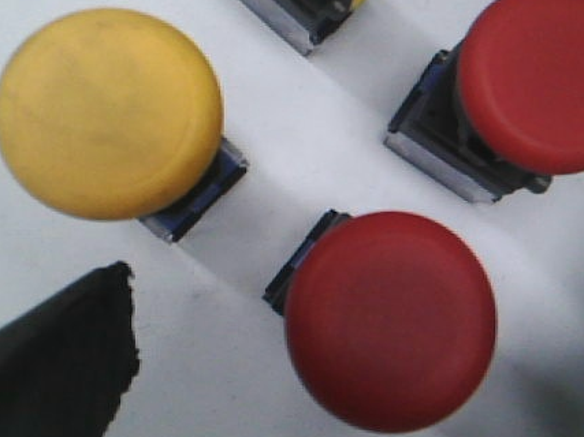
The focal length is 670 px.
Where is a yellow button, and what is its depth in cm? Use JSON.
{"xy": [110, 108], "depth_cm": 11.6}
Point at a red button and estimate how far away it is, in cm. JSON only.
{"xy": [391, 313], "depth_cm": 11.8}
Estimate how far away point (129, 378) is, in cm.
10.2
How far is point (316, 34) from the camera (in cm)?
17.9
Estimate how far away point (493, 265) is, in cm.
19.8
